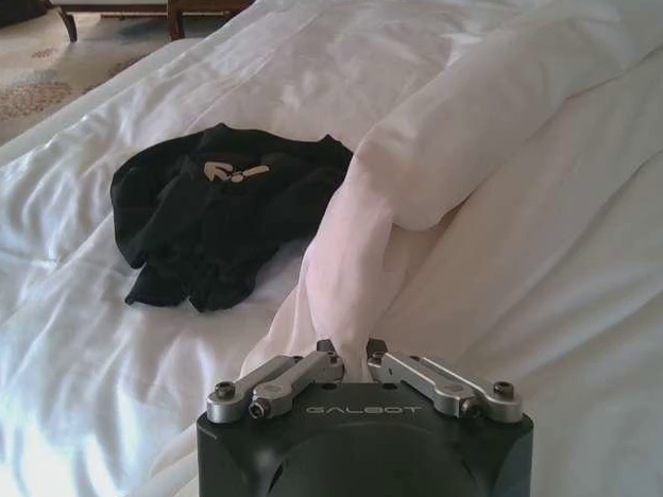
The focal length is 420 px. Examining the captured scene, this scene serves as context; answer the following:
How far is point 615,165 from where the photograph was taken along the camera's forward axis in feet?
1.14

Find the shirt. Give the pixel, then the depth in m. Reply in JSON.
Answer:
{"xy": [222, 212], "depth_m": 0.438}

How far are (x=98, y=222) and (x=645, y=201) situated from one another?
59.4cm

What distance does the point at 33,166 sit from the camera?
63.5 centimetres

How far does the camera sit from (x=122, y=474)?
0.32 m

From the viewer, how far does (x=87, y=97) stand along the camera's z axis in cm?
131.0

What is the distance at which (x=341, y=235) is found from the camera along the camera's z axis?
231 mm

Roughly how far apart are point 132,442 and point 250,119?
0.54m

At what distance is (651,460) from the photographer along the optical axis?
25.0 cm

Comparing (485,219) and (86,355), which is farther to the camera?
(86,355)

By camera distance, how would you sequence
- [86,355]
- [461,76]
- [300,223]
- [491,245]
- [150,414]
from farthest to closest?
[300,223], [86,355], [150,414], [461,76], [491,245]

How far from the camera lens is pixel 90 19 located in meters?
3.89

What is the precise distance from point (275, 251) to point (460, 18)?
882 mm

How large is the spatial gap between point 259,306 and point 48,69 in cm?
345.4

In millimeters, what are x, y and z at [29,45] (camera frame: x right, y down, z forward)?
(-2493, -1681, 3401)

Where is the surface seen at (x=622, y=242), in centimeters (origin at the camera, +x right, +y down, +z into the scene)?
(23.7, -0.5, 33.8)

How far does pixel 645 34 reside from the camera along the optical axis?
0.37 m

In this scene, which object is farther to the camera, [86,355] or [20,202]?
[20,202]
